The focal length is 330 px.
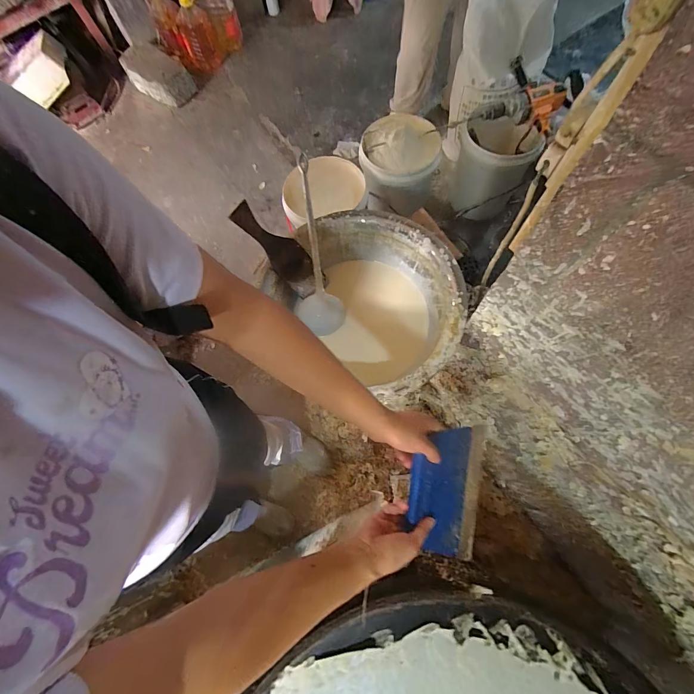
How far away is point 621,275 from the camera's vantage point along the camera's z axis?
0.321m

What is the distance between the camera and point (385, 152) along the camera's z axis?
48.20 inches

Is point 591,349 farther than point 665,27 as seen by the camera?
Yes

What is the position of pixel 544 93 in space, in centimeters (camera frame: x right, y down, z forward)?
(67.9, -87.4, 114.7)

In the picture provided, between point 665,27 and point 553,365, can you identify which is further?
point 553,365

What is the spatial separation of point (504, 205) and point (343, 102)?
1.037 meters

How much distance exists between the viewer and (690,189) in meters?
0.245

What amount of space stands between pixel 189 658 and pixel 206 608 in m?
0.037

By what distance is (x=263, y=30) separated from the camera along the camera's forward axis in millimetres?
1790

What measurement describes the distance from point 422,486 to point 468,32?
1883mm

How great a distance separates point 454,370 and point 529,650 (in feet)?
1.699

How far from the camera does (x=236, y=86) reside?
1811 mm

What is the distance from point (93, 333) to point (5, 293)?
0.158 feet

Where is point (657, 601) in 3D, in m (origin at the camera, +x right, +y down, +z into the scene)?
(0.593, 0.487, 0.636)

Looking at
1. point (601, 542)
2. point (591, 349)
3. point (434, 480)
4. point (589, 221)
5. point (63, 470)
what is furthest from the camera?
point (601, 542)

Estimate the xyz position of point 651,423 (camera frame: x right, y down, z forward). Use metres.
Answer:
(0.370, 0.092, 0.404)

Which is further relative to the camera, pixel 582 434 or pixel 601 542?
pixel 601 542

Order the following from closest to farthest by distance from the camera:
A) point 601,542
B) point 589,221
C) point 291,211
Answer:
point 589,221 → point 601,542 → point 291,211

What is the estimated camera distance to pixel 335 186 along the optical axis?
1211mm

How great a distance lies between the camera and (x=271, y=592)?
324 mm

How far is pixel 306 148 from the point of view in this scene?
5.742 feet

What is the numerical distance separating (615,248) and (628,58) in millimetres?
149

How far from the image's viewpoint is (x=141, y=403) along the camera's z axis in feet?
0.782
